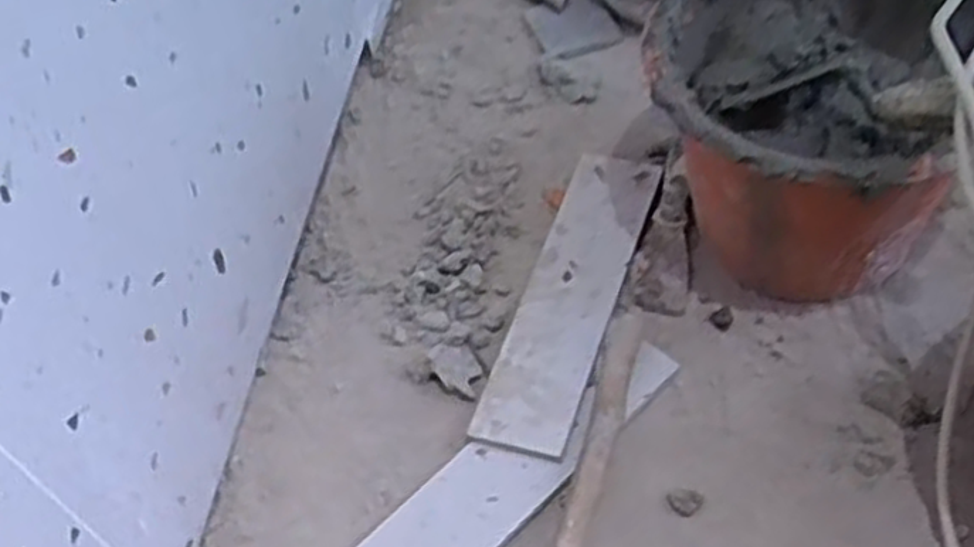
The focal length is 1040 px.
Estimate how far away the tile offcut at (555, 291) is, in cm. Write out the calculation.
Opposite edges: (621, 158), (511, 449)
True span ≈ 26.5 cm
Span in pixels = √((621 − 511)² + (449 − 158)²) = 311 px
Depth = focal length × true span ÷ span in pixels = 1040 × 26.5 ÷ 311 = 88.6 cm
